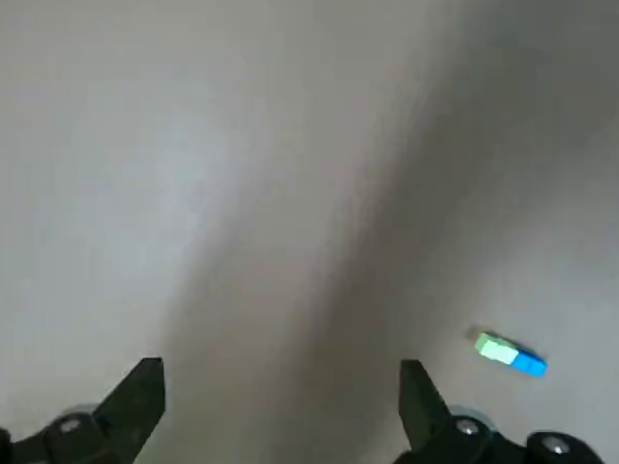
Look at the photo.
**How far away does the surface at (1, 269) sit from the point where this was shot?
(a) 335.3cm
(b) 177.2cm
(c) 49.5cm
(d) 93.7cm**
(c) 49.5cm

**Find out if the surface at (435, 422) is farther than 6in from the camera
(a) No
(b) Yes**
(a) No

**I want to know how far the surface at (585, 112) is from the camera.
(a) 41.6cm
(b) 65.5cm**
(a) 41.6cm

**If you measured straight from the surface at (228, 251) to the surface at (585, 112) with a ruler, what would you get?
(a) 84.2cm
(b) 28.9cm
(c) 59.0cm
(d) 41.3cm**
(d) 41.3cm

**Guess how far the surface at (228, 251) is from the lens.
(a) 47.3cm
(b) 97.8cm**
(a) 47.3cm

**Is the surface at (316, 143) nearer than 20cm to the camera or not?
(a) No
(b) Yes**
(a) No

